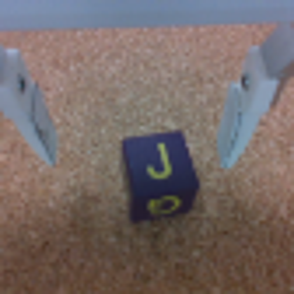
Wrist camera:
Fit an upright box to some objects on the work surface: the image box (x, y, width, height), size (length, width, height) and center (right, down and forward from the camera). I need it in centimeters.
dark purple letter cube: [122, 133, 78, 87], [3.5, 3.5, 3.5], [0.6, 1.8, 20.3] cm

